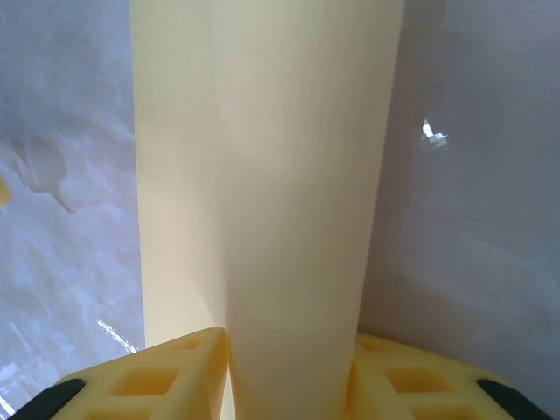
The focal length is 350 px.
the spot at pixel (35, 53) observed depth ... 12.4 cm
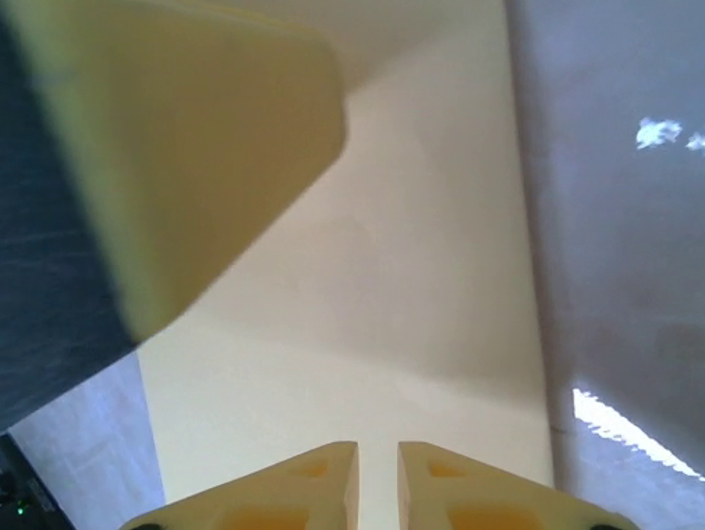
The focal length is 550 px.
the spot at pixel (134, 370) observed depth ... 25.1 cm
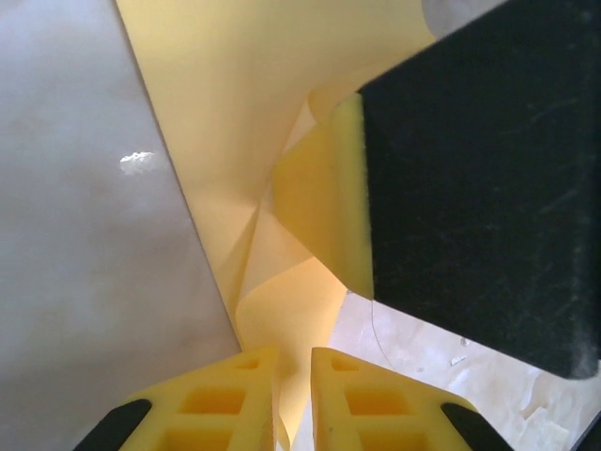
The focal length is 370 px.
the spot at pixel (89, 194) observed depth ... 7.6 cm
